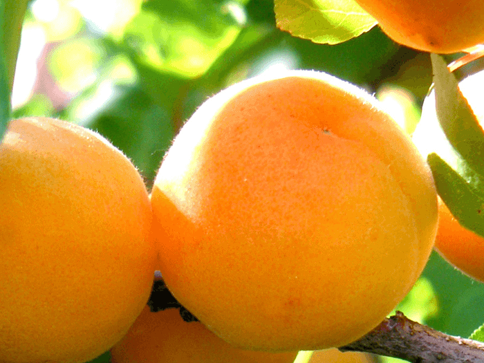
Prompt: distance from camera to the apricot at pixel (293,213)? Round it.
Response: Somewhere near 20 centimeters.

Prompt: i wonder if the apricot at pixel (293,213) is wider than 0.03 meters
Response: yes

